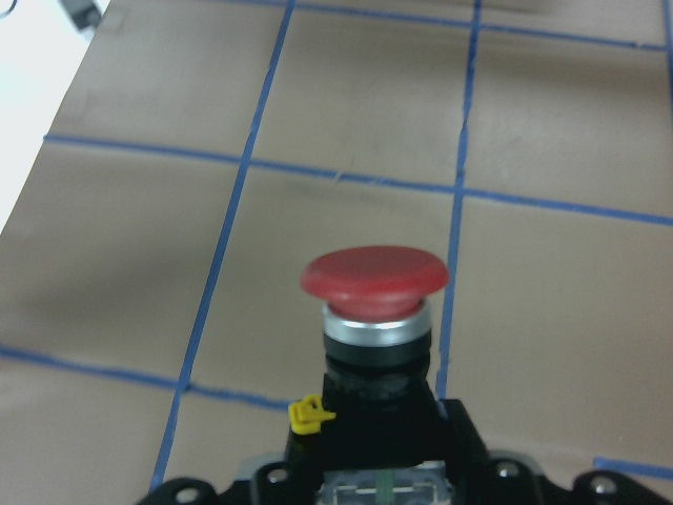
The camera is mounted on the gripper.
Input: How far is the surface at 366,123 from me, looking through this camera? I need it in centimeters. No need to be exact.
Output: Estimated at 56 cm.
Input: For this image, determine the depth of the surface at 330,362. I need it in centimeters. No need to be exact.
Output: The depth is 13 cm.
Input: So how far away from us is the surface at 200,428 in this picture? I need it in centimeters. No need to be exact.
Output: Maybe 44 cm.
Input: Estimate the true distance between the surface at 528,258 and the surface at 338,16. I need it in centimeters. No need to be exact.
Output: That's roughly 38 cm.
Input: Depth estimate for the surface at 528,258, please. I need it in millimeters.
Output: Approximately 500 mm.
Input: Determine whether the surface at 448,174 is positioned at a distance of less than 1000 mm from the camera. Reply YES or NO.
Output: YES
